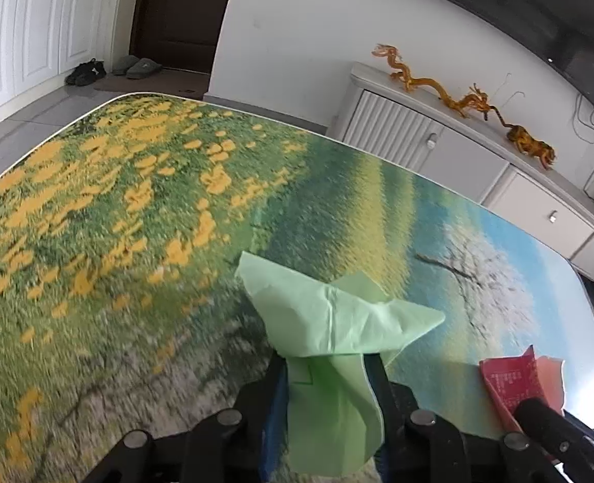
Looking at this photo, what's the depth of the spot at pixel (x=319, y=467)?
96 mm

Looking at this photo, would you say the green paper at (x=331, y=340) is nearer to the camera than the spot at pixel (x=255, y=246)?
yep

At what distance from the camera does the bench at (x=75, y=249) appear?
143 mm

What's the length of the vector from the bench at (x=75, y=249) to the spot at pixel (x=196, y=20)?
2056 mm

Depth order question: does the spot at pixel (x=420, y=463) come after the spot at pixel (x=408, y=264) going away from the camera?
nope

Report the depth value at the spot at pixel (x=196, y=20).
1549 mm

